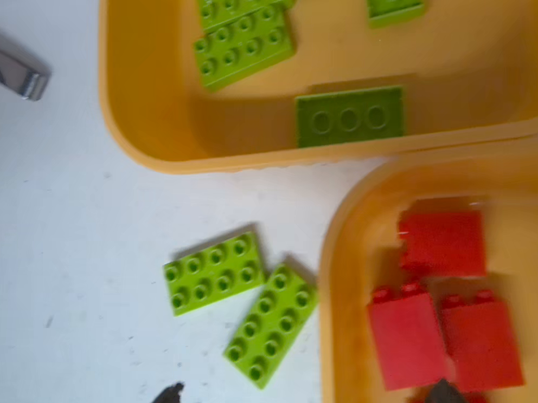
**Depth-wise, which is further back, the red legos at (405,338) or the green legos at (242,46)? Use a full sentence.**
Comparing the green legos at (242,46) and the red legos at (405,338), the more distant object is the green legos.

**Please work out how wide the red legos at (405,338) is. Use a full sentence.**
The real-world width of the red legos at (405,338) is close to 0.032m.

